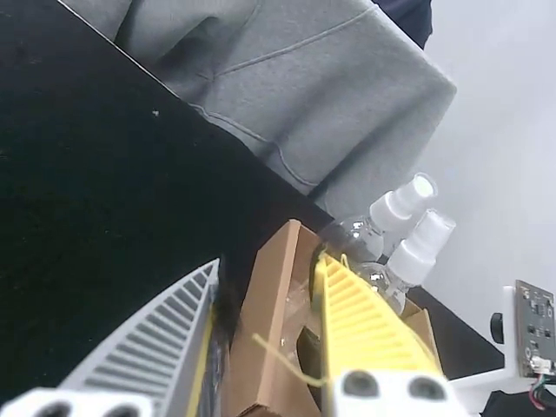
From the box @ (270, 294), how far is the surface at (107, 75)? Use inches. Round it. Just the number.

11

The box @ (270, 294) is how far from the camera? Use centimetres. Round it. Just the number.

25

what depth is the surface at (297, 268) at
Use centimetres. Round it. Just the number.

31

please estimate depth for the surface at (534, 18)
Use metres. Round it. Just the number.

1.15

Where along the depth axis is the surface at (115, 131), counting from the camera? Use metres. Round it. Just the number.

0.33

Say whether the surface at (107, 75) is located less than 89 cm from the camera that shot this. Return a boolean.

True

